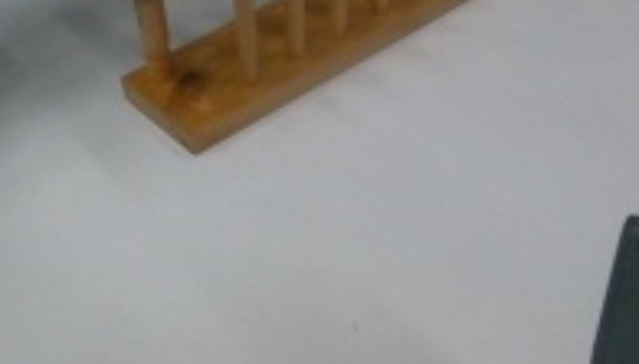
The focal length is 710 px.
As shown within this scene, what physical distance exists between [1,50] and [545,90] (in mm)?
314

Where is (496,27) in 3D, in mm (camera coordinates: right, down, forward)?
(93, -84, 419)

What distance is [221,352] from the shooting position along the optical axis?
0.26 meters

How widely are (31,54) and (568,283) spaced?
0.32 metres

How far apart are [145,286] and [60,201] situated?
72mm

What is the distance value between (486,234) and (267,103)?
4.89 inches

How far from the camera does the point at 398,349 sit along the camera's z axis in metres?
0.26

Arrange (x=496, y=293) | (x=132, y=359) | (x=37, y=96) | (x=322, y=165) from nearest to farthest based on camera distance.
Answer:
(x=132, y=359)
(x=496, y=293)
(x=322, y=165)
(x=37, y=96)

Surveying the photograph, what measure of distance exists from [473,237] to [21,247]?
0.19m

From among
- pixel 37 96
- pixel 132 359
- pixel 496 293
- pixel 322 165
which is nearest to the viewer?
pixel 132 359

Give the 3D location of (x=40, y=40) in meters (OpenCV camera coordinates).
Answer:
(-0.177, -0.091, 0.433)

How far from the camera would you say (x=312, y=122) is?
362 millimetres

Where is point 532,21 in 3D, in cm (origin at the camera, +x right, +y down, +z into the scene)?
(11.3, -8.8, 42.3)

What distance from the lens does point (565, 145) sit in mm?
345

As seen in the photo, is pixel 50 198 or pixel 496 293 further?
pixel 50 198

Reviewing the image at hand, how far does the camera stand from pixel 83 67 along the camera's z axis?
16.04 inches

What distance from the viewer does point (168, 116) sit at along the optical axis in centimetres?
34.8

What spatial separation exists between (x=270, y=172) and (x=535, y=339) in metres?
0.13

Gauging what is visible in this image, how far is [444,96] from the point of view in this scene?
37.6cm

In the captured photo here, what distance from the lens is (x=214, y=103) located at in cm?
35.3

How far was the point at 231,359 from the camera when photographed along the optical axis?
0.851ft

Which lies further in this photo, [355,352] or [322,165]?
[322,165]

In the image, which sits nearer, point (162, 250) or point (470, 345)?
point (470, 345)
